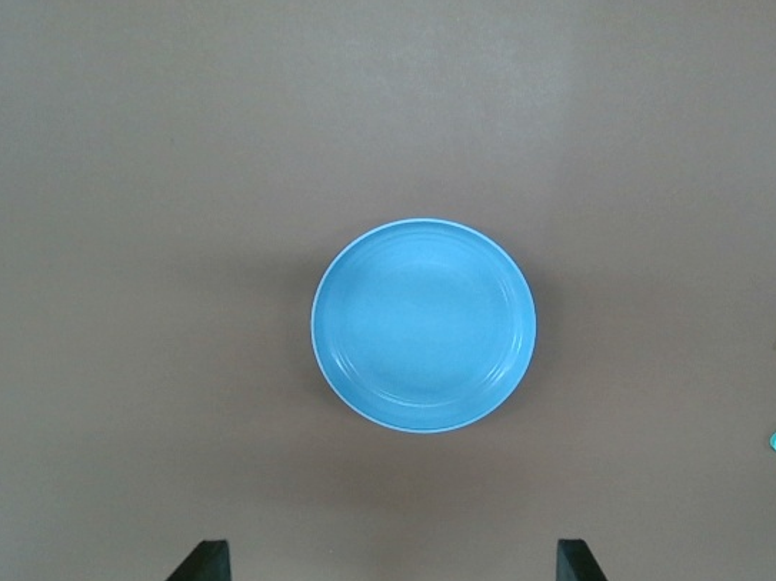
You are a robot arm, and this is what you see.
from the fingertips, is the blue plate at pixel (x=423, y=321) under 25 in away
yes
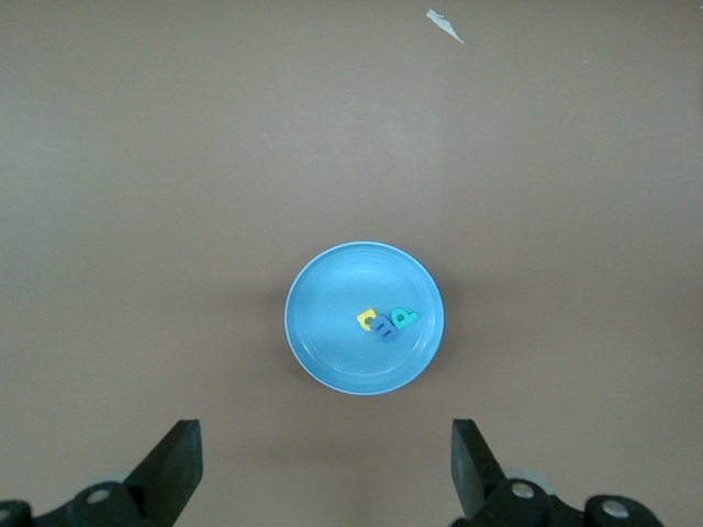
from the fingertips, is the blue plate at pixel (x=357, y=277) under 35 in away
yes
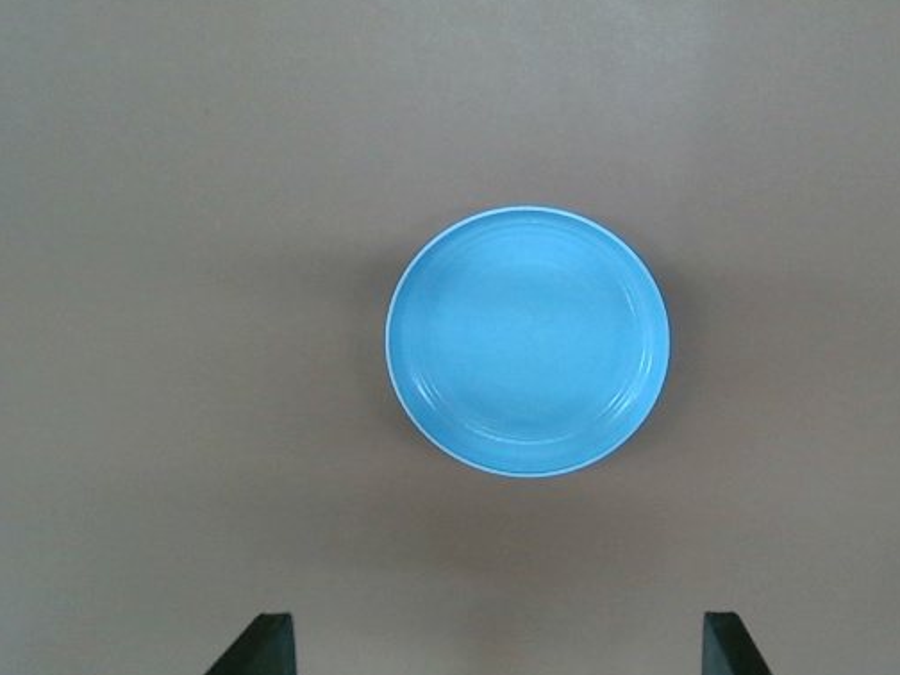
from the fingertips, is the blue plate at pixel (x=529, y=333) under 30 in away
yes
